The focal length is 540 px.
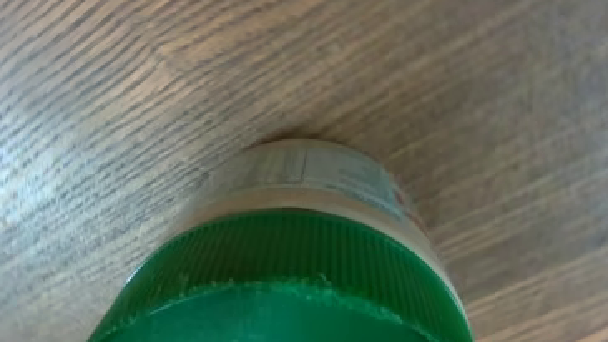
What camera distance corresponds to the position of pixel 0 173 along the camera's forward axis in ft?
0.501

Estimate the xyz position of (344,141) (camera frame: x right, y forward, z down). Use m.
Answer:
(0.011, 0.145, -0.008)

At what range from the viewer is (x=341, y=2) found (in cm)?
13.6

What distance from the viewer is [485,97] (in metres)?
0.141

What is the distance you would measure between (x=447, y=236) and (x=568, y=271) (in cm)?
3.5

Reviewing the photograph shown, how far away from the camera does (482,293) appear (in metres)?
0.155

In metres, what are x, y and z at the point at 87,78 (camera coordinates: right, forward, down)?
(-0.059, 0.144, -0.025)

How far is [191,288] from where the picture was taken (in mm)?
67

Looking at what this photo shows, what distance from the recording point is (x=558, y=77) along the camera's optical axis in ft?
0.454

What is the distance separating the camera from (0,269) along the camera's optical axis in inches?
6.34

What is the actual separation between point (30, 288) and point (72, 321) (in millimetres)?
17

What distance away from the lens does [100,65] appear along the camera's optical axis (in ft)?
0.470

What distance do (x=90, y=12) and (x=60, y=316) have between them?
0.306ft

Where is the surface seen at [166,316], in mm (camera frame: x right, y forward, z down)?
(-17, 67, 18)

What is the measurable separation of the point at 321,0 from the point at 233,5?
0.072ft

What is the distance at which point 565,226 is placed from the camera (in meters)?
0.148

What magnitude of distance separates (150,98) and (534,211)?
108 millimetres
